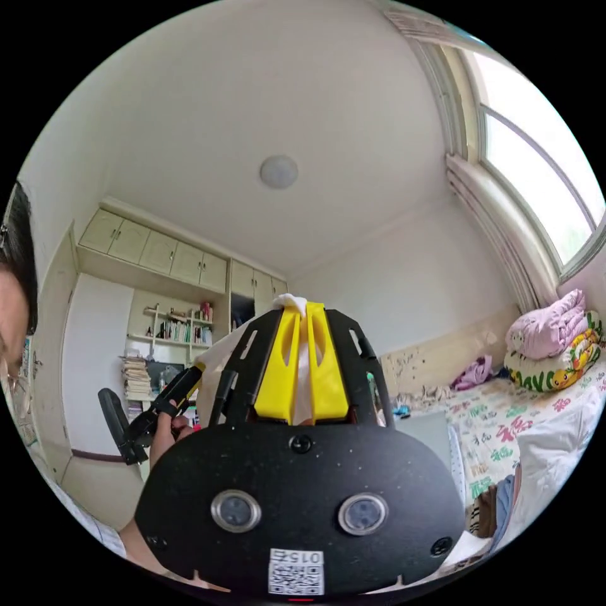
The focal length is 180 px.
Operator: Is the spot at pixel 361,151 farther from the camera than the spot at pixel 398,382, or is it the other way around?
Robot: The spot at pixel 398,382.
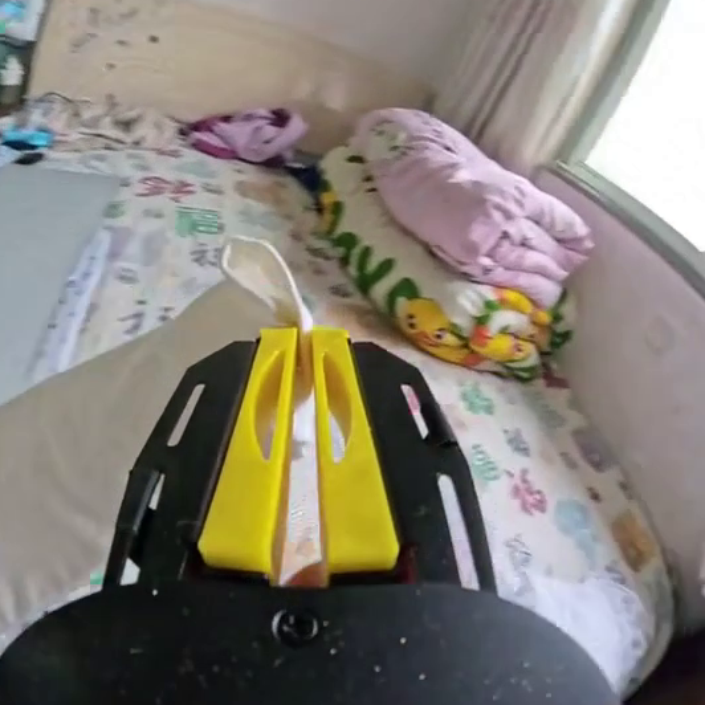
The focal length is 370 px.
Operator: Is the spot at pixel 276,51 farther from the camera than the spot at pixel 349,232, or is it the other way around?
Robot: The spot at pixel 276,51.
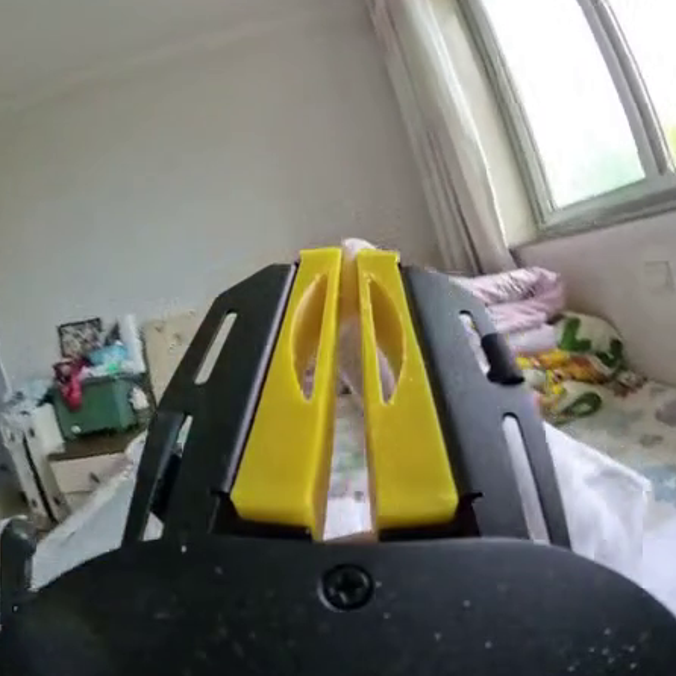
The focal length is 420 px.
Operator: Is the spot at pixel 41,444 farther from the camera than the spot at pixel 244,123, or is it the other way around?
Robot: The spot at pixel 244,123.
